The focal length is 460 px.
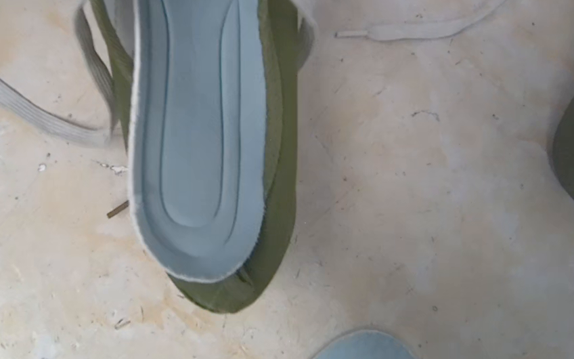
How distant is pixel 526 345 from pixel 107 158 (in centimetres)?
25.0

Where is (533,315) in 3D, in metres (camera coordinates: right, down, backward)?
(0.132, 0.068, -0.288)

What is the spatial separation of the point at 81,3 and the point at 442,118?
227 mm

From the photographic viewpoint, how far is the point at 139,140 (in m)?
0.164

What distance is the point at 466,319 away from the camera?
27.9cm

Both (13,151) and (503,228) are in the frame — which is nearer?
(13,151)

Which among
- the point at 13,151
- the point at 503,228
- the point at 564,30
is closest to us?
the point at 13,151

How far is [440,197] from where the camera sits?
0.285 meters

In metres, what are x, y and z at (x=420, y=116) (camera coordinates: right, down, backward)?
(0.078, -0.037, -0.289)

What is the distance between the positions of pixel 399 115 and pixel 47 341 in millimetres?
228

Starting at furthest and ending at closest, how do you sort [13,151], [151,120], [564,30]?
[564,30], [13,151], [151,120]

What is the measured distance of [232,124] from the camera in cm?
17.8

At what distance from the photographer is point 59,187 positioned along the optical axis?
9.32 inches

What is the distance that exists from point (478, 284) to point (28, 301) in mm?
246

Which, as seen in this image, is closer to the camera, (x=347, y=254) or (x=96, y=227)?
(x=96, y=227)

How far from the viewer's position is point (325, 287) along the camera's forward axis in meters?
0.264

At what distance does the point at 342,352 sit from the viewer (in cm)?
26.0

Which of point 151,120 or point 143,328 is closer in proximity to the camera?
point 151,120

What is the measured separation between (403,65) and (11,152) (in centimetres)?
23.7

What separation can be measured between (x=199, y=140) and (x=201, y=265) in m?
0.044

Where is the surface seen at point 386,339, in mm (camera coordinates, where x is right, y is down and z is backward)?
(49, 78, -266)

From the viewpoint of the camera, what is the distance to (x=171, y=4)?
0.166m

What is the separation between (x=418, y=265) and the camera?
0.909ft
